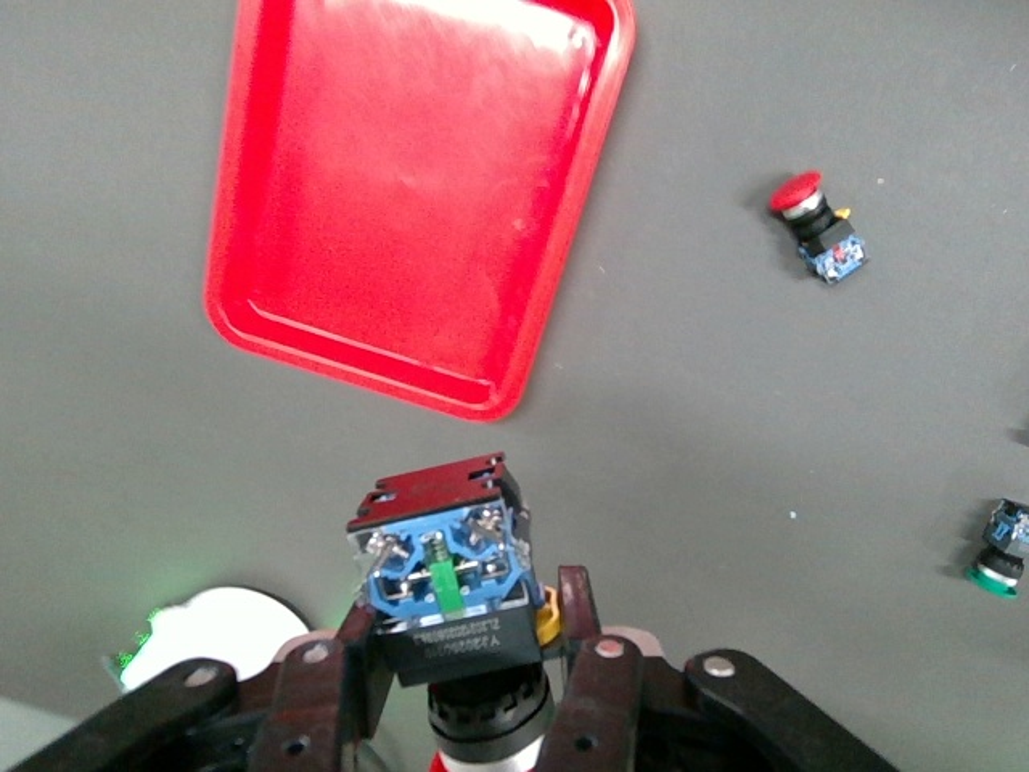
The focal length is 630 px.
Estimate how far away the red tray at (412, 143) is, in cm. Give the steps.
Actual span ≈ 27.3 cm
Opposite edges: (220, 168), (579, 213)
Span in pixels = sqrt((579 - 220)^2 + (213 - 168)^2) = 362 px
Distance = focal length * actual span / span in pixels = 630 * 27.3 / 362 = 47.5 cm
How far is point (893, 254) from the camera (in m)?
0.464
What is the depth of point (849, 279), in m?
0.472
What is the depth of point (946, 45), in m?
0.418
